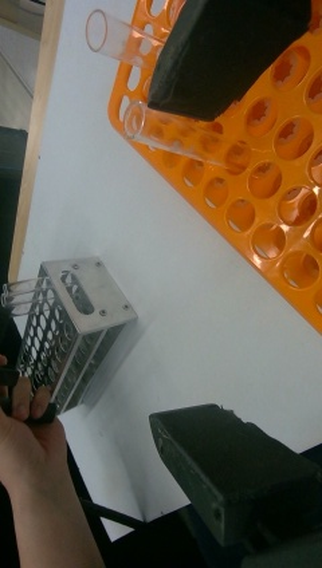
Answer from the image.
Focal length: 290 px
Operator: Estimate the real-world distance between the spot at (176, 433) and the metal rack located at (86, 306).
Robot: 26.0 centimetres
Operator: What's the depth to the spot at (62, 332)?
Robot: 31.1 centimetres
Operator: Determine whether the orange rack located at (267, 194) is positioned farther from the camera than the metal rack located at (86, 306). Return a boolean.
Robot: false
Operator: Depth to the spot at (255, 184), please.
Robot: 15.9 centimetres
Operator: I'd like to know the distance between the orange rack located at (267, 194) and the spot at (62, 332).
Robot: 24.6 centimetres
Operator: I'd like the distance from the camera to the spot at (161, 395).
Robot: 32.6 centimetres
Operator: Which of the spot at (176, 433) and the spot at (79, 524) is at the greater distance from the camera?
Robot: the spot at (79, 524)
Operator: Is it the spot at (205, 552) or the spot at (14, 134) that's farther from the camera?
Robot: the spot at (14, 134)
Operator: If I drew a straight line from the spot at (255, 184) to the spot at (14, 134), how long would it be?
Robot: 211.6 centimetres
